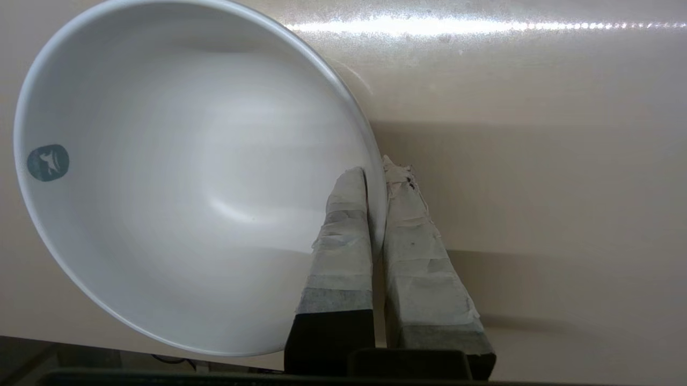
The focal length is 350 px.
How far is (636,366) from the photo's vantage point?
184 millimetres

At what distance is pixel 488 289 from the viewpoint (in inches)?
7.20

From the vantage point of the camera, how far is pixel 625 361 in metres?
0.18

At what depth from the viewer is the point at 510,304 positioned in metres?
0.18

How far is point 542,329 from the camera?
0.609 feet
